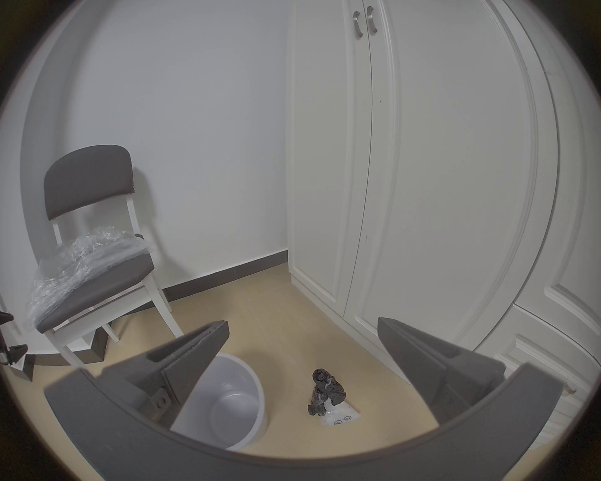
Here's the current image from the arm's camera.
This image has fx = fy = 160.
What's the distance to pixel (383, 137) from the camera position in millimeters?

303mm.

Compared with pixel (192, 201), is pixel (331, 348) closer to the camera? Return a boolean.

True

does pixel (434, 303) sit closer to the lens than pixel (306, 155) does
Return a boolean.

True

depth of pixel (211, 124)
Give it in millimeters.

575mm.

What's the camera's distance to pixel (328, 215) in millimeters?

524mm.

